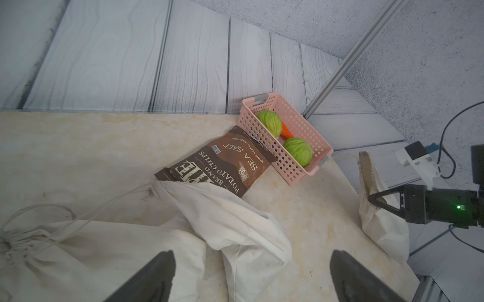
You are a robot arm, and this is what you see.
Q: Is the brown chip bag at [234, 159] within a radius of 60 centimeters around the gripper fingertips?
A: yes
